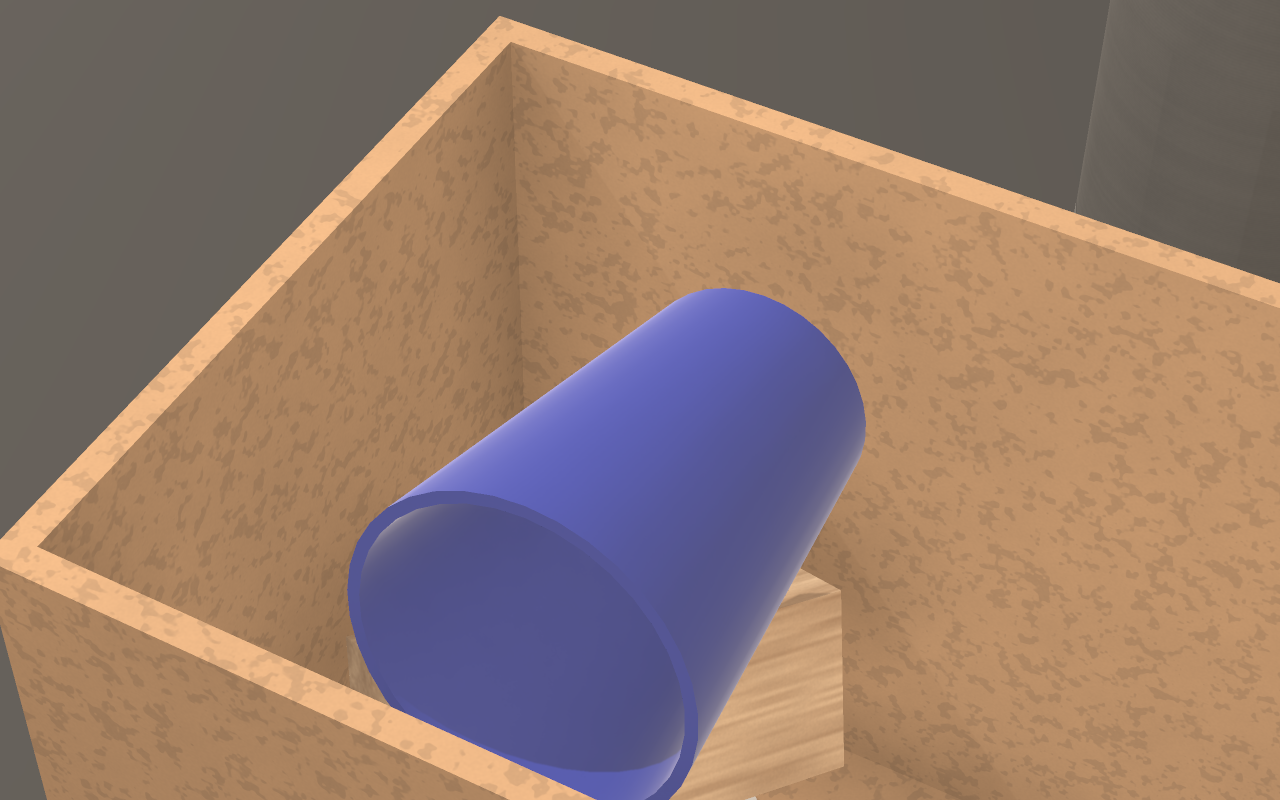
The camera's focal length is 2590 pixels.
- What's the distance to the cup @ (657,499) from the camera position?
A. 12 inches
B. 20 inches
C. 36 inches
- B.
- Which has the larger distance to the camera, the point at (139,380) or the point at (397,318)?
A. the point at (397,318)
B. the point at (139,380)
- B.
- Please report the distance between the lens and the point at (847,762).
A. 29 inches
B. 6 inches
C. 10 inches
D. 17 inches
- A.
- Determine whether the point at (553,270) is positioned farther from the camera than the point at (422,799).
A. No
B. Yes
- B.
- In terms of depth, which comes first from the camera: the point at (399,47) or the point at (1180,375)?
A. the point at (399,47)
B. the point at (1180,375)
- B.
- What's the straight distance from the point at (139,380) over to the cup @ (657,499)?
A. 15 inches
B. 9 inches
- A.
